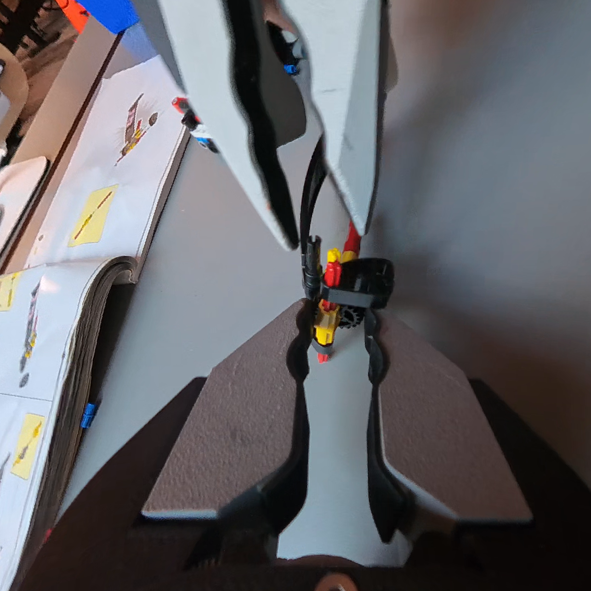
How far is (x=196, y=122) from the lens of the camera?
303mm

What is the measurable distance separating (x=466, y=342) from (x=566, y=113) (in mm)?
111

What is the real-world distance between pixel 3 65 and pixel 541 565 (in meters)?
0.611

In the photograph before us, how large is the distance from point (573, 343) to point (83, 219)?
0.397 meters

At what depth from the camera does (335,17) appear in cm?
11.5

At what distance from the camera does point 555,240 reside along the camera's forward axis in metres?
0.137

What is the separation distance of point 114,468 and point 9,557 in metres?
0.229

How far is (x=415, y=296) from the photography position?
0.528ft

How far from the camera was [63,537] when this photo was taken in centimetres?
6.1

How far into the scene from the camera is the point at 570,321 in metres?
0.122

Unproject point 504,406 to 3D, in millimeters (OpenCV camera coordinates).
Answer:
(49, 26, 78)

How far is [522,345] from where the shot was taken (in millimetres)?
127

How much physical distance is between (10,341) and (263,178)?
30.5 centimetres

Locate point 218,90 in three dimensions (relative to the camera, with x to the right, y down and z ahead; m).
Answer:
(-0.024, -0.068, 0.141)

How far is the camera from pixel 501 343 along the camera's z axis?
0.131 metres

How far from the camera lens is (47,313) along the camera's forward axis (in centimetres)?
30.6

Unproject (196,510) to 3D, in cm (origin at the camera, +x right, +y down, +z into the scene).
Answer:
(-1.7, 3.8, 6.3)
